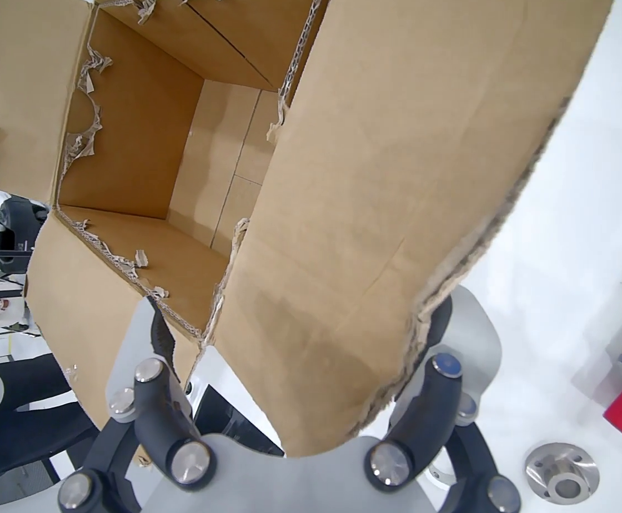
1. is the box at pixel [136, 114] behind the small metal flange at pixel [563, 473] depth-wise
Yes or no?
Yes.
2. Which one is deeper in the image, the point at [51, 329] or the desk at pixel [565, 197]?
The point at [51, 329].
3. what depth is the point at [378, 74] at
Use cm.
11.6 centimeters.
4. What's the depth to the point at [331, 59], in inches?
5.2 inches.
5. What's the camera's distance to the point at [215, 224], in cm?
39.0 centimeters.
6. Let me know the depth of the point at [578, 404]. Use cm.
20.7 centimeters.
